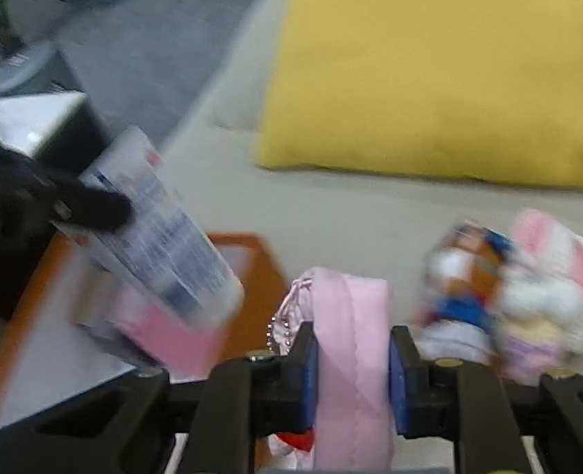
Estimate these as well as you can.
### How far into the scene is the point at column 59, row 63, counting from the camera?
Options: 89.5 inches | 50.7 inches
50.7 inches

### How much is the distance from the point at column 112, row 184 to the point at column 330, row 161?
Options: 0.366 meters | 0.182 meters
0.366 meters

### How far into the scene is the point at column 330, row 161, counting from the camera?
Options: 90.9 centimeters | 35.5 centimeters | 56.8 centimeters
56.8 centimeters

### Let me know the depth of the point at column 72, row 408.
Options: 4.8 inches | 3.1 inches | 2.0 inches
3.1 inches

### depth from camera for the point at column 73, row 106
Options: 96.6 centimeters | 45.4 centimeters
96.6 centimeters

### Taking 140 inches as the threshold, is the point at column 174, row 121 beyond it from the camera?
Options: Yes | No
No

